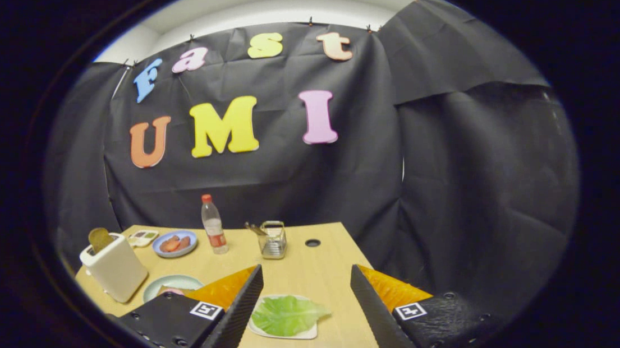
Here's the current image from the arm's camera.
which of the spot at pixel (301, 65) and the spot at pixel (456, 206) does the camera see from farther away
The spot at pixel (301, 65).
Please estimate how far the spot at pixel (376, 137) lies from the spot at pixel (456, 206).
Roughly 52.2 centimetres.
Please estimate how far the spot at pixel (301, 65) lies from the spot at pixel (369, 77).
Roughly 36.3 centimetres.
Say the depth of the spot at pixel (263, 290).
Roughly 34.5 centimetres.
